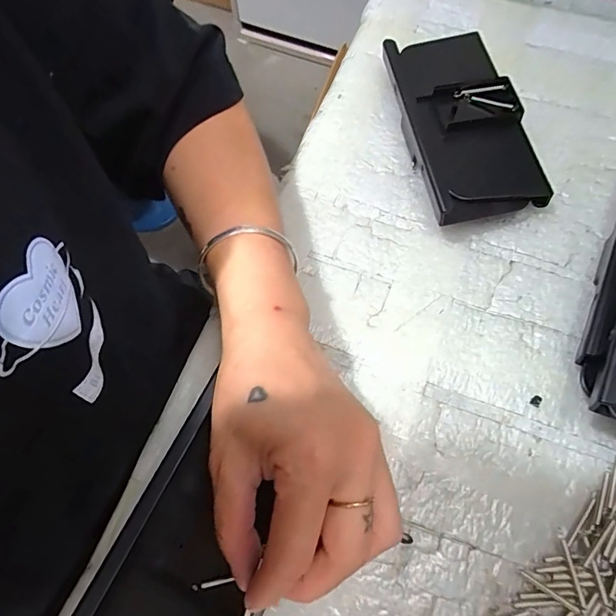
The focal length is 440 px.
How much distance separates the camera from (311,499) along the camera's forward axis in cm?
16.4

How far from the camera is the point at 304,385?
0.191 meters

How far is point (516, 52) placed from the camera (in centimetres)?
38.2

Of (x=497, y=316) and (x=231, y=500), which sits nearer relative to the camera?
(x=231, y=500)

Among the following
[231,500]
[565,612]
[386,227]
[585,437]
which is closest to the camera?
[231,500]

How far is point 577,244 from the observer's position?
310 mm

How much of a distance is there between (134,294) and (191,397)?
7.5cm

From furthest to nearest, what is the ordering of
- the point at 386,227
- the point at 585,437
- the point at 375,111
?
the point at 375,111 > the point at 386,227 > the point at 585,437

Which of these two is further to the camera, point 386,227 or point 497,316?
point 386,227

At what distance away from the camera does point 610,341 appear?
0.811ft

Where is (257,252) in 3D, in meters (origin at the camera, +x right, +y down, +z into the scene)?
(-0.027, -0.030, 0.236)

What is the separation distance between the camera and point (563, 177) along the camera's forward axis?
0.330m

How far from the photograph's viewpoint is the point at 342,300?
0.292m

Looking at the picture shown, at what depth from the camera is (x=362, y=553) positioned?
17.8 centimetres

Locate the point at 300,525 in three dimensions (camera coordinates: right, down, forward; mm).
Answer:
(-3, 82, 165)

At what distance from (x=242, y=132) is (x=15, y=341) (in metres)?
0.180

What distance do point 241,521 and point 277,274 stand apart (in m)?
0.120

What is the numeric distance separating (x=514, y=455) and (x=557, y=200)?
0.614 ft

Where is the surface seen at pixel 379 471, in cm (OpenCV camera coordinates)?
(3.1, 7.0, 18.9)

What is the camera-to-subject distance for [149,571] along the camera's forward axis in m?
0.229

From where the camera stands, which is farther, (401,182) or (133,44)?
(401,182)

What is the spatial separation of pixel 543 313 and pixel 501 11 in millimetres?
314

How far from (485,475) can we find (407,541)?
58mm
